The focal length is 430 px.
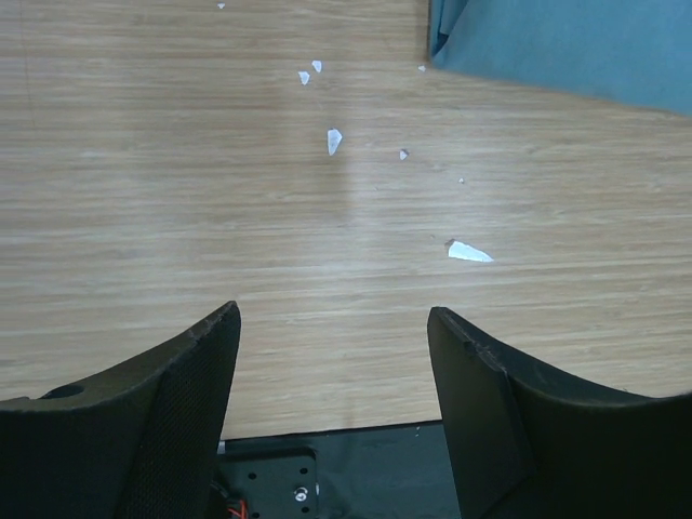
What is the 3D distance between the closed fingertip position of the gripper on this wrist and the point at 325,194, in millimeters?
146

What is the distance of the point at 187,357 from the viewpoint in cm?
9.6

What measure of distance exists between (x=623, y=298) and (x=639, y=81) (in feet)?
0.533

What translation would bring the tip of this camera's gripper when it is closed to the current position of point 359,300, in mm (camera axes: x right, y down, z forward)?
(12, 9, 157)

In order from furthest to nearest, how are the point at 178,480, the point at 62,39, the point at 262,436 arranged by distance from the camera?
the point at 262,436 → the point at 62,39 → the point at 178,480

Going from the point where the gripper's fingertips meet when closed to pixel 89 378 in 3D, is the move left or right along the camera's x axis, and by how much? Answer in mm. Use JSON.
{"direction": "left", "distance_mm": 48}

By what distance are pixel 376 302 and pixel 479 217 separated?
0.094 m

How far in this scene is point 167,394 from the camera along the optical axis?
84 millimetres

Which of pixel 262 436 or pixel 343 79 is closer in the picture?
pixel 343 79

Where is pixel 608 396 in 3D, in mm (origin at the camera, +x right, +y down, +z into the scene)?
(43, 22, 69)

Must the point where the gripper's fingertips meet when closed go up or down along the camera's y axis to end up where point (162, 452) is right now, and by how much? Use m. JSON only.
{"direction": "down", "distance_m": 0.019}

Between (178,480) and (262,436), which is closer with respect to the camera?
(178,480)

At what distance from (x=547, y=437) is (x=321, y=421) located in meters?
0.290

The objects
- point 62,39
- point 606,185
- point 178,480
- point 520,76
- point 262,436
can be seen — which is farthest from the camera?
point 262,436

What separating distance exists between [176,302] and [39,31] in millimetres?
173

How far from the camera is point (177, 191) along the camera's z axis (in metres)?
0.267

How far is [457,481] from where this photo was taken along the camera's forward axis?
0.114m

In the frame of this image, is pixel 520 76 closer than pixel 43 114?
No

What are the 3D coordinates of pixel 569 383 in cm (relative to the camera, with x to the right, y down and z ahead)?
(4.2, 2.3, 8.0)

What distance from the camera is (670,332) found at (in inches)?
13.94

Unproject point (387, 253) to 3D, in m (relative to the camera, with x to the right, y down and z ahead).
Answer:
(0.028, -0.006, 0.299)

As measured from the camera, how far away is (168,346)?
0.103 meters

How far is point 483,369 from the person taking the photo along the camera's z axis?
9.4cm

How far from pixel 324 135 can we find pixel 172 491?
22.4 centimetres

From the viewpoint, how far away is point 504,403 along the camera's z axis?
0.270 feet

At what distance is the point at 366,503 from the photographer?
0.362m

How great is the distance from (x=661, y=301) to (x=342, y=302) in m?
0.263
